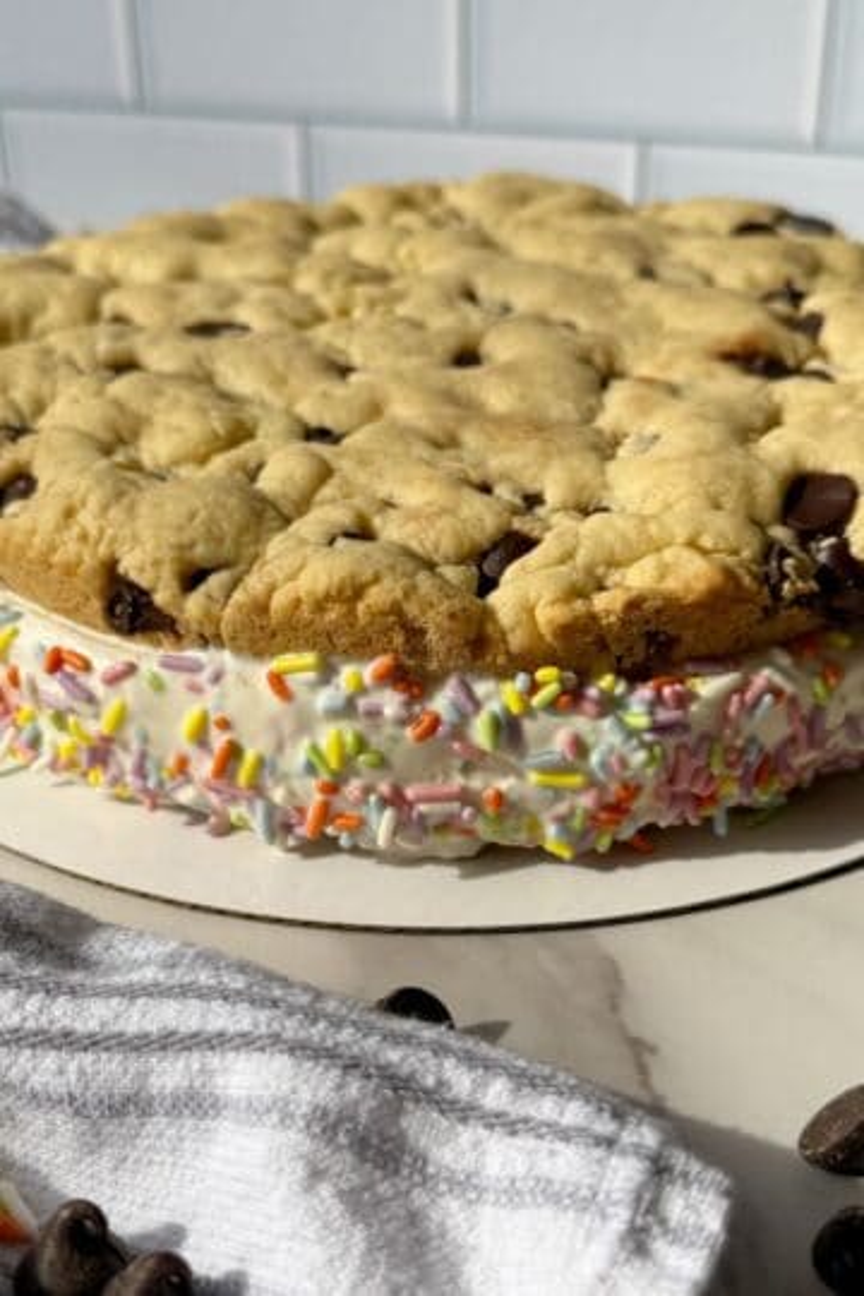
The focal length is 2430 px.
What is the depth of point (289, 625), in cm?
69.4
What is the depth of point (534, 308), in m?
0.853
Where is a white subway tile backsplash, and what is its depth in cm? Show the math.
Location: (459, 157)
Opposite edges: (313, 154), (634, 159)
Size in pixels = √((634 − 313)² + (159 − 154)²) = 321 px
Real size ≈ 15.0 cm
Distance = focal length × real size ÷ size in pixels = 2430 × 15.0 ÷ 321 = 113.6 cm
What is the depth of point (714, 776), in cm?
71.5
